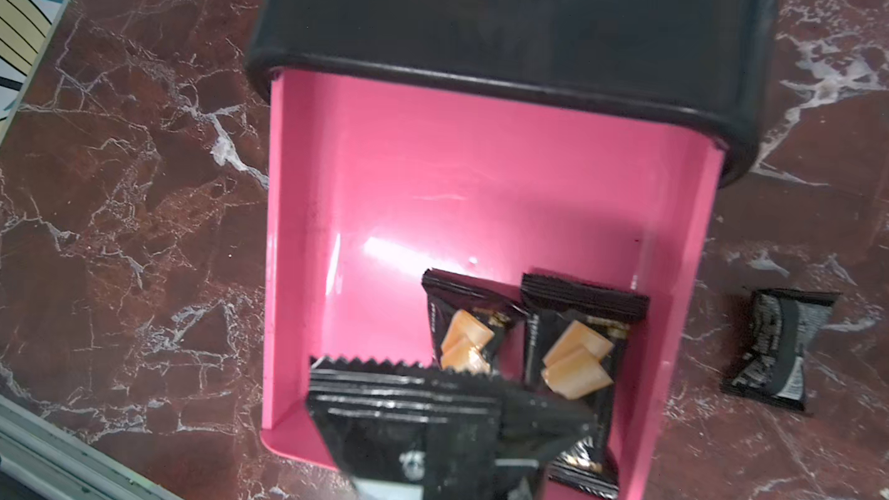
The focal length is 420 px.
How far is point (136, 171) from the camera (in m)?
0.37
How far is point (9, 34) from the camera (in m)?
0.43
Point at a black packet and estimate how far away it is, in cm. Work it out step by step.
Location: (789, 317)
Edges: (762, 401), (795, 290)
Size in the image = sqrt((795 - 762)^2 + (401 - 290)^2) = 116 px
Physical size ≈ 6.7 cm
Depth = focal length * physical size / size in the image = 420 * 6.7 / 116 = 24.3 cm
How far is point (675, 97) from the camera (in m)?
0.13
